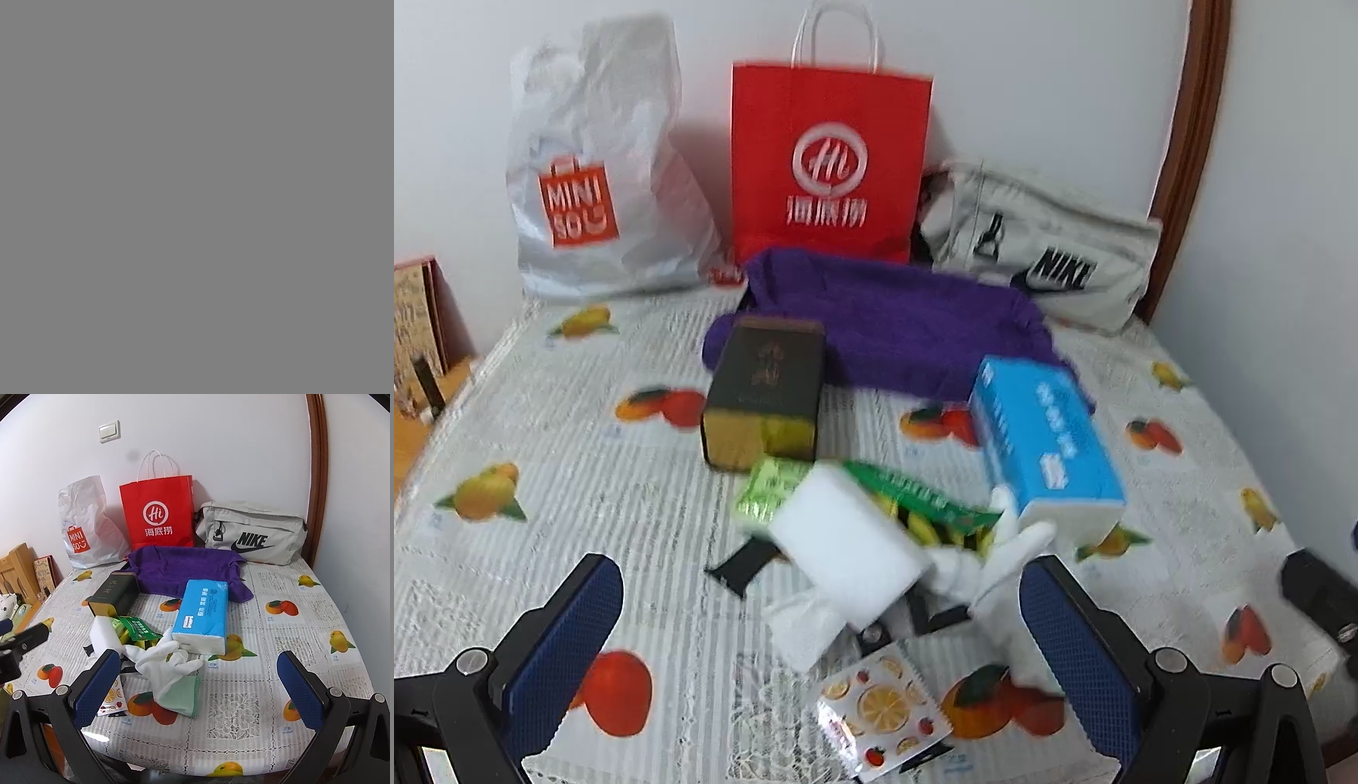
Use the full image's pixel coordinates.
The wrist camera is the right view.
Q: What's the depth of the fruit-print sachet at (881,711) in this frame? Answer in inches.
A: It's about 8.5 inches away.
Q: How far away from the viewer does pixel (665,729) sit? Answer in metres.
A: Looks like 0.188 metres.
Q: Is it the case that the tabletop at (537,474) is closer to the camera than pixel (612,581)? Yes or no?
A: no
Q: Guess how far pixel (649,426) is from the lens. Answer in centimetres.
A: Approximately 35.9 centimetres.
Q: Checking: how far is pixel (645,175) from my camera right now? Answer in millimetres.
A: Roughly 402 millimetres.
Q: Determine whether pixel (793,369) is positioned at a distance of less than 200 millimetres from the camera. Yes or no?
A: no
